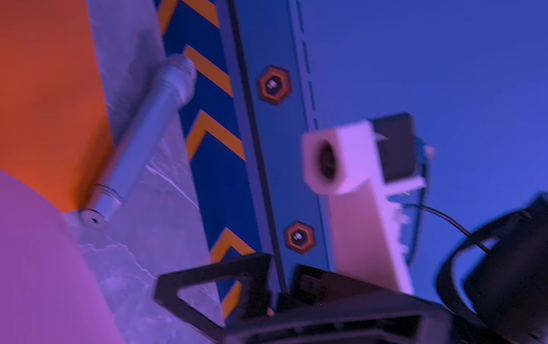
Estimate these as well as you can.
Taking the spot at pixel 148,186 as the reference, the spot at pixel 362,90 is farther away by 12.1 centimeters.
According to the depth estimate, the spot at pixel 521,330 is 25.3 centimeters from the camera.
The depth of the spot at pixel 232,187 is 64.8 centimeters.
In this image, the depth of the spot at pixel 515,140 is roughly 56.3 centimeters.
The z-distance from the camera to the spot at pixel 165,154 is 50.7 centimeters.
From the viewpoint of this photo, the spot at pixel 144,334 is 41.5 centimeters away.
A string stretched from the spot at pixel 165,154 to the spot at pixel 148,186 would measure 5.4 centimeters.
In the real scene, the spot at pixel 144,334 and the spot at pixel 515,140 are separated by 44.5 centimeters, point to point.
